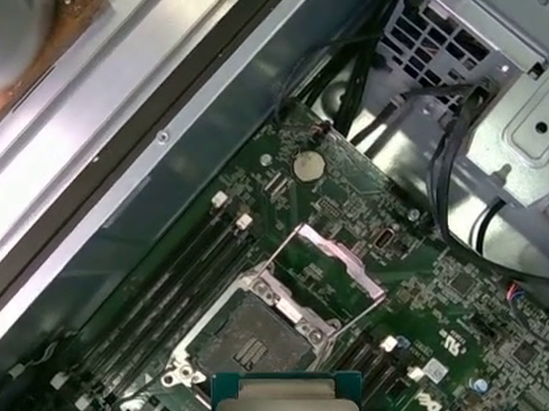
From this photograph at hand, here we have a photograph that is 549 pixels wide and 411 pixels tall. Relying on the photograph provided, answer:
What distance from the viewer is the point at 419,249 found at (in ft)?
1.096

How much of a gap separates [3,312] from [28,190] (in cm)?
19.9

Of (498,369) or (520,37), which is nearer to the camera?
(520,37)

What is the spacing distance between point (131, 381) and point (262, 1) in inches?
9.41

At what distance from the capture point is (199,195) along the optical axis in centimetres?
33.2

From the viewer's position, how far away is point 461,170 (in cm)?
35.6

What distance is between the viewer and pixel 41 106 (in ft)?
1.189

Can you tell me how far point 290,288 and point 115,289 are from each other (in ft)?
0.367

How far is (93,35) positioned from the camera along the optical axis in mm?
369

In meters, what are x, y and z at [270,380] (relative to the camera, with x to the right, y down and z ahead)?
(-0.001, 0.053, 0.155)

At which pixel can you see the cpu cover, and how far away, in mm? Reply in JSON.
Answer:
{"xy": [328, 271], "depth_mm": 332}

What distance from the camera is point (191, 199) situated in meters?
0.328

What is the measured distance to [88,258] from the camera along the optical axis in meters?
0.238

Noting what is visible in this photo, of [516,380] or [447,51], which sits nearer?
[447,51]

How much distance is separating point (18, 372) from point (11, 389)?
1.9cm

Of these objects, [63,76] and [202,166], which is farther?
[63,76]

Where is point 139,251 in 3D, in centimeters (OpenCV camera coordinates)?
(-8.3, 2.9, 31.5)

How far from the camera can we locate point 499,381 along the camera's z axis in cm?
32.5
